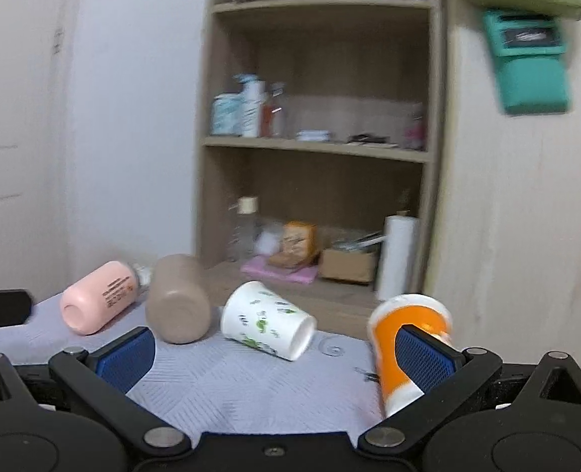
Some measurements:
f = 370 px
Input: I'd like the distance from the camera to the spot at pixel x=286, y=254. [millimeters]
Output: 929 mm.
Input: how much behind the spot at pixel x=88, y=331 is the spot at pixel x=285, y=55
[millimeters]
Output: 573 mm.
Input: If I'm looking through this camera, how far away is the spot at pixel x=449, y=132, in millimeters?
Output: 560 mm.
